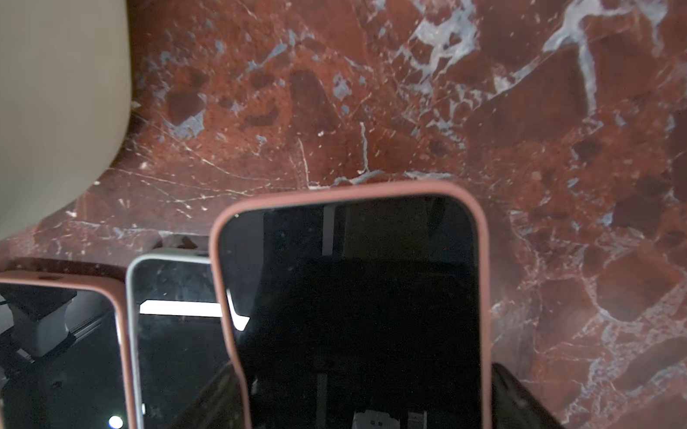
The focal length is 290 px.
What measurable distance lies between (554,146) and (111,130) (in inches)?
7.16

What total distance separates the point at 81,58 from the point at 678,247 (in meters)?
0.247

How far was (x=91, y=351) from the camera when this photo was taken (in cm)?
15.9

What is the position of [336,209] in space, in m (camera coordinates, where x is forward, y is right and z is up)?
(0.077, -0.002, 0.001)

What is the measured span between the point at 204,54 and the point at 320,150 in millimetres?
61

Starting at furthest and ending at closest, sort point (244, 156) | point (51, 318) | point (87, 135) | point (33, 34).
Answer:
point (51, 318), point (244, 156), point (87, 135), point (33, 34)

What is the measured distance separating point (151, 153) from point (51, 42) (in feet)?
0.186

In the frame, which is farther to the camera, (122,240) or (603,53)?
(122,240)

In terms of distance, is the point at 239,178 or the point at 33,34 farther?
the point at 239,178

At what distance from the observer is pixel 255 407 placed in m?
0.092

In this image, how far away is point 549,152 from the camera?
0.399 feet

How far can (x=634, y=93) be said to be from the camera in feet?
0.370

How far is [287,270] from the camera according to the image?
83 mm

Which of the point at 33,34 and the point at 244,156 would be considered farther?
the point at 244,156

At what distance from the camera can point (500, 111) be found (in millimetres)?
120

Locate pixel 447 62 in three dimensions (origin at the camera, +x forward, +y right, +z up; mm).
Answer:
(118, 44, 59)

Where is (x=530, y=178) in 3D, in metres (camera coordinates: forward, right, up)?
(0.125, 0.084, 0.015)

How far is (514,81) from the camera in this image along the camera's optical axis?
11.7 cm

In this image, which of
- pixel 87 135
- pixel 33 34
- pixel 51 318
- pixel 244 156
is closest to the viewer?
pixel 33 34

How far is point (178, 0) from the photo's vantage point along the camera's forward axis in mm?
123

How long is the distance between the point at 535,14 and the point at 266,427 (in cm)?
17.0

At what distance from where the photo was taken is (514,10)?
0.111 meters

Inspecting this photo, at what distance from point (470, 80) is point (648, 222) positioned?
10.2cm
